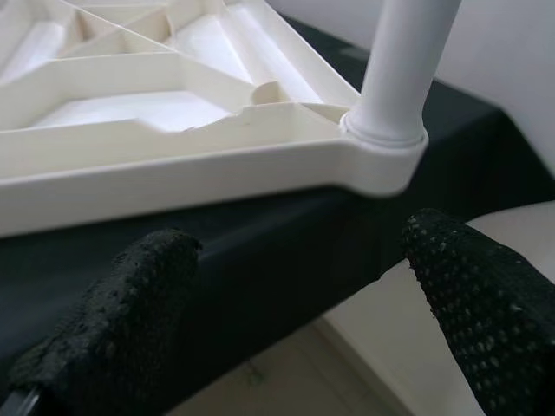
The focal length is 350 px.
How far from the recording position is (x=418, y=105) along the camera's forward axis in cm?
15.9

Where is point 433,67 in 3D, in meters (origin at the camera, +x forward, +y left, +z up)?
(0.149, -0.065, 0.059)

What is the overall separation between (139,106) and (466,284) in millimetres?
271

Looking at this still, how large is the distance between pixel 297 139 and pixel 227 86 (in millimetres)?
81

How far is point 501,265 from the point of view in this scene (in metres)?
0.070

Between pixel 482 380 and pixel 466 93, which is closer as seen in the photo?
pixel 482 380

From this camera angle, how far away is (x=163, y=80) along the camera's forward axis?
28.9 centimetres

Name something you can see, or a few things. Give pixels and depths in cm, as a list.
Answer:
- corner socket (381, 148): 17.1 cm

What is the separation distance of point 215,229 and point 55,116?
181mm

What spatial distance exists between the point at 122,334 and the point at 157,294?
0.014m

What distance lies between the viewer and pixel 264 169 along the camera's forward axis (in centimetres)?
17.7

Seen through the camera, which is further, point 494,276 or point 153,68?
point 153,68

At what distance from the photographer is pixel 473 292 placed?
7.0 cm

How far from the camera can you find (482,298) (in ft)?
0.220

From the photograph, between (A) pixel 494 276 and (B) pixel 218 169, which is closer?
(A) pixel 494 276

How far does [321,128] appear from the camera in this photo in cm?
19.8

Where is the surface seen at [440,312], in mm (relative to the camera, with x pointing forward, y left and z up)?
(82, -38, -24)

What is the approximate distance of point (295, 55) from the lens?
32.6 centimetres
